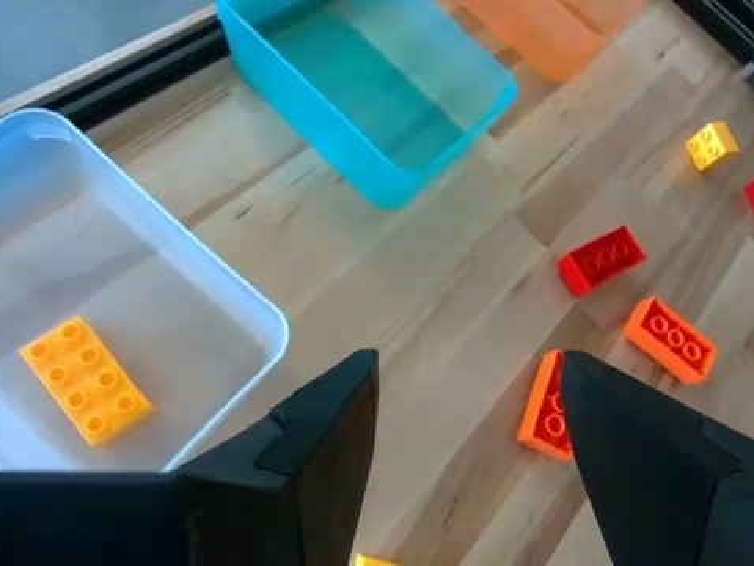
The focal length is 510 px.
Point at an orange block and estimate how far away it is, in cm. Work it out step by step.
Position in the image: (660, 332)
Edges: (634, 311), (708, 372)
Size in pixels = √((708 - 634)² + (372 - 311)²) = 96 px
True size ≈ 7.1 cm
Distance = focal length × true size / size in pixels = 510 × 7.1 / 96 = 37.7 cm
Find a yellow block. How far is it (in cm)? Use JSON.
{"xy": [713, 142], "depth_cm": 46.9}
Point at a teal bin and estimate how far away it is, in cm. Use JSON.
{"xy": [371, 71], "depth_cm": 41.5}
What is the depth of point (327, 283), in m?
0.344
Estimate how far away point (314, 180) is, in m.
0.368
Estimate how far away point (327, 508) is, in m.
0.068
